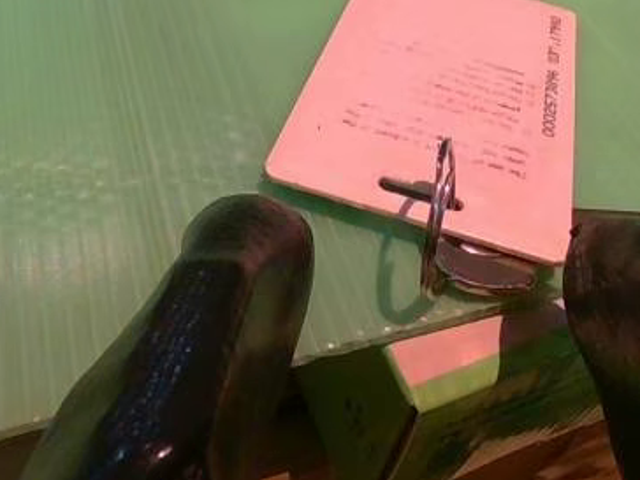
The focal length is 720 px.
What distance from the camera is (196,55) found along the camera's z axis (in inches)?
5.89

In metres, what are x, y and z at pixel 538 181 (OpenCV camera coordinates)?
(0.041, -0.011, 0.130)

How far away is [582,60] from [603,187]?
41 mm

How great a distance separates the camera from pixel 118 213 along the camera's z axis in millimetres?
124

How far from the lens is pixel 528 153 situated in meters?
0.135

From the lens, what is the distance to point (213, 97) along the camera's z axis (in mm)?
143

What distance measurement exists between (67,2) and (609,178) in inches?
4.76

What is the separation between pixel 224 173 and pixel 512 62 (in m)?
0.070

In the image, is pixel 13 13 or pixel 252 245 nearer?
pixel 252 245

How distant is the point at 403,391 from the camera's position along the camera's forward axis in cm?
11.3

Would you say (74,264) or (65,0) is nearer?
(74,264)

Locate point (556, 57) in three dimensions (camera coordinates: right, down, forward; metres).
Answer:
(0.054, -0.042, 0.158)

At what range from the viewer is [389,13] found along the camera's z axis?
0.160 m

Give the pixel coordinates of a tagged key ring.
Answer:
[438,208]

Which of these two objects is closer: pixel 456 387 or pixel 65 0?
pixel 456 387

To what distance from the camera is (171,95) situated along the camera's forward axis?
142mm

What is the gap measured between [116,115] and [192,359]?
0.256 ft

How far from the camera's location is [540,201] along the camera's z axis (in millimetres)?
127
